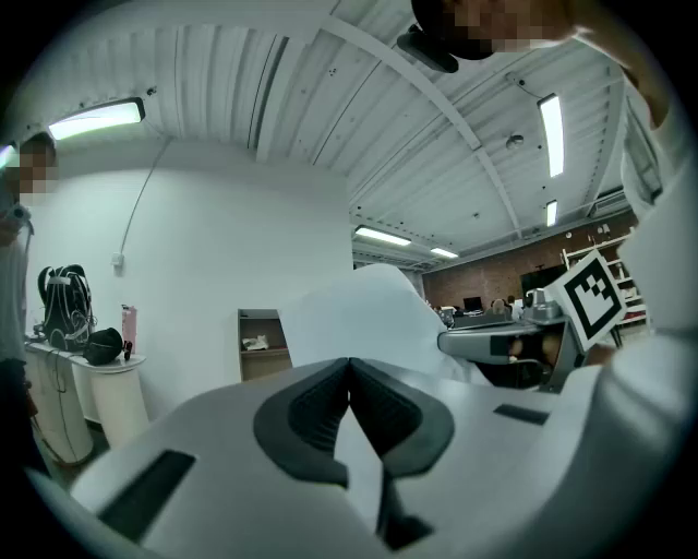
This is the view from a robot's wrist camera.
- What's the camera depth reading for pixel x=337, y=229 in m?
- approximately 1.61 m
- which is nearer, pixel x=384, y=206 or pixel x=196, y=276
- pixel x=196, y=276
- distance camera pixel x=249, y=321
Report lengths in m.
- approximately 1.05 m
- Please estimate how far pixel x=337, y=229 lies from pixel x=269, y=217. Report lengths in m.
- approximately 0.65 m
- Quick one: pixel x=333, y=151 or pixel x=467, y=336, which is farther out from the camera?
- pixel x=333, y=151
